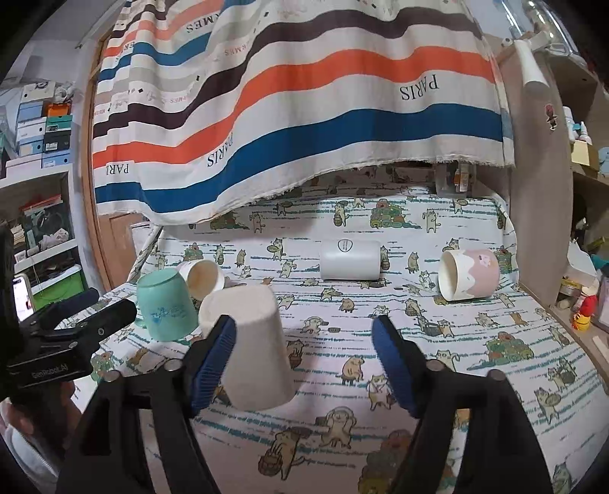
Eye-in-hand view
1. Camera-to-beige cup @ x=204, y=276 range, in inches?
About 16.6 inches from the camera.
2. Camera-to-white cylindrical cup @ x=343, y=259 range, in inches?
About 16.4 inches from the camera.
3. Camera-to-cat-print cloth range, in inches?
About 5.9 inches from the camera.
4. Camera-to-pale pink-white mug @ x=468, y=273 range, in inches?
About 11.2 inches from the camera.
